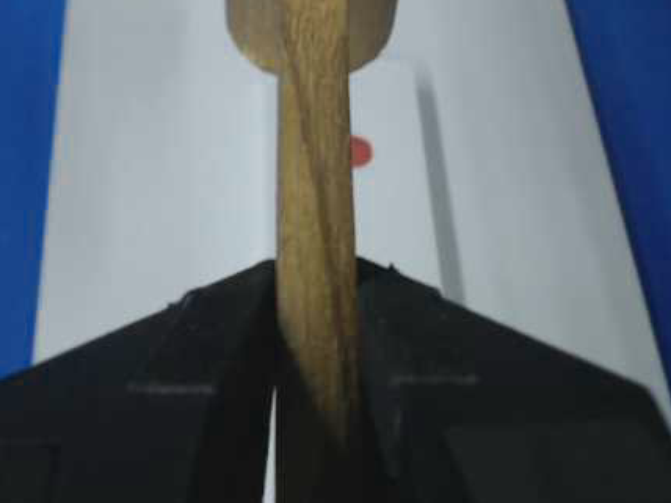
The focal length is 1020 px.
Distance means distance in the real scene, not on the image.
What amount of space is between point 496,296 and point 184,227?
0.391ft

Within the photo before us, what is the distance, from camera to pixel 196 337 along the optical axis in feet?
0.306

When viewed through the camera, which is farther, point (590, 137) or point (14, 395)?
point (590, 137)

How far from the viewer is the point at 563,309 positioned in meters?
0.383

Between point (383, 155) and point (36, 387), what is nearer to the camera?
point (36, 387)

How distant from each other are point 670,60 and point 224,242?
22.6 centimetres

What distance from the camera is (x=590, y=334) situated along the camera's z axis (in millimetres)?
378

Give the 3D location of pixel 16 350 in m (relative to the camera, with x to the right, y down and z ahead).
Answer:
(-0.109, 0.034, 0.346)

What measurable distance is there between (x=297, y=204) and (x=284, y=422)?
27 millimetres

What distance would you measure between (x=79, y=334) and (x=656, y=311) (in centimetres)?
21.4

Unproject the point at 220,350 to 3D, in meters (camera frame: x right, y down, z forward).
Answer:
(-0.010, 0.009, 0.089)

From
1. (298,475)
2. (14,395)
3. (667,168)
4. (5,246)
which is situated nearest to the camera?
(14,395)

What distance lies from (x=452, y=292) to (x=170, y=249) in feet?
0.346

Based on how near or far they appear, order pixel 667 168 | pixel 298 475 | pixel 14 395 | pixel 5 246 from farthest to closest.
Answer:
1. pixel 667 168
2. pixel 5 246
3. pixel 298 475
4. pixel 14 395

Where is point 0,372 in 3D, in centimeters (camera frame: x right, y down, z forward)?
(-11.2, 4.1, 34.2)

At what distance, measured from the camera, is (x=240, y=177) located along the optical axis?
39.5cm

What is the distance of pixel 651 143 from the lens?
1.426 ft

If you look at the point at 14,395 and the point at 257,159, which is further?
the point at 257,159

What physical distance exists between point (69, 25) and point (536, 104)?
20.1cm

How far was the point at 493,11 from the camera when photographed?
0.463m

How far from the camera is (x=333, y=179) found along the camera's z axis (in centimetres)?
13.0

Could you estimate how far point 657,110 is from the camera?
445 mm

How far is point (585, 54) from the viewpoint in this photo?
0.458 meters
